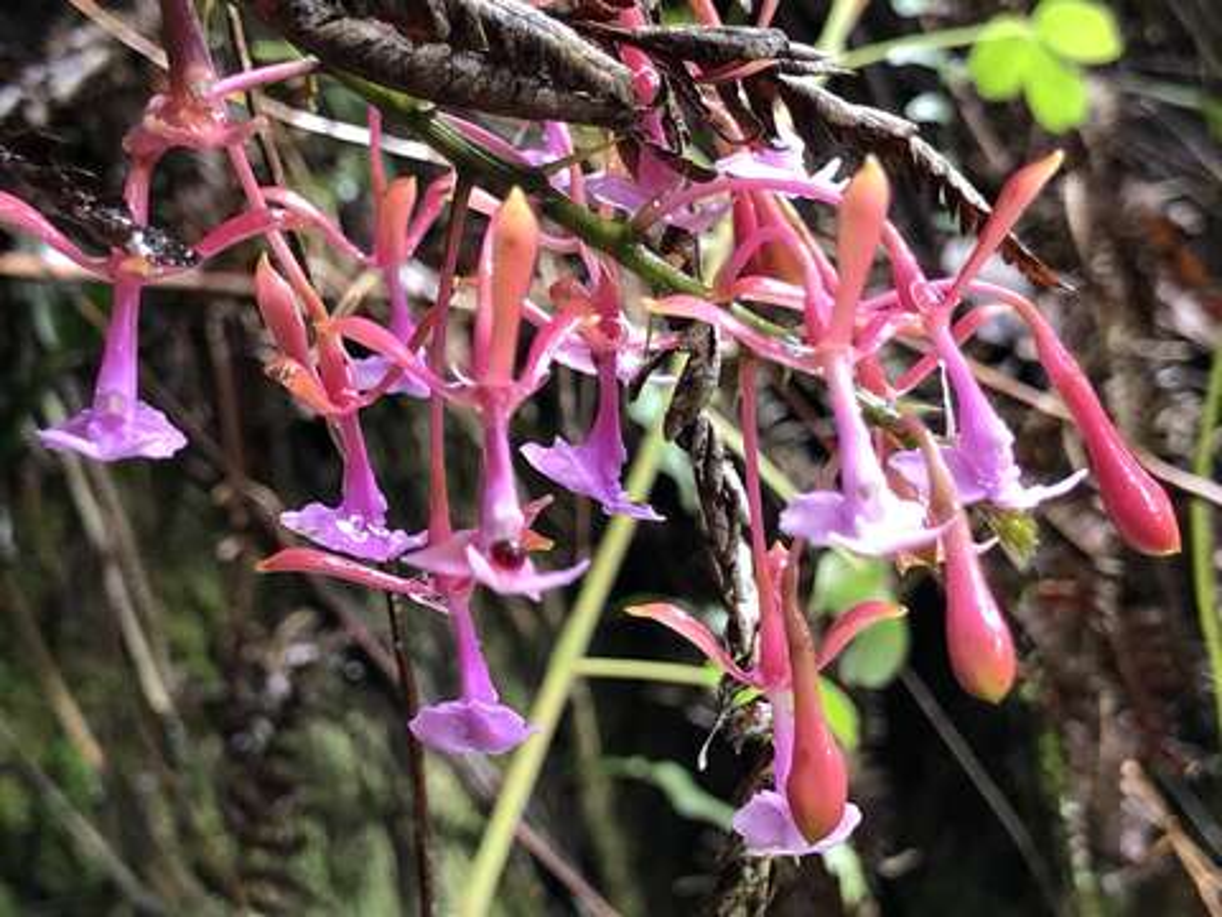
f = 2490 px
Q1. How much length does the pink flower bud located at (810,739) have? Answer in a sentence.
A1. That's around 1.8 centimetres.

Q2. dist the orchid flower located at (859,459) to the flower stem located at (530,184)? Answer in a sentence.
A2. My estimate is 3.1 centimetres.

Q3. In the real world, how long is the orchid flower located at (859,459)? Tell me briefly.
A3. 2.4 centimetres.

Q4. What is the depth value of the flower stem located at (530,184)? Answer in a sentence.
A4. The camera is 17.2 centimetres from the flower stem located at (530,184).

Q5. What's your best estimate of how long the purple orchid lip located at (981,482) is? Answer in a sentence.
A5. I make the purple orchid lip located at (981,482) about 1.2 centimetres.

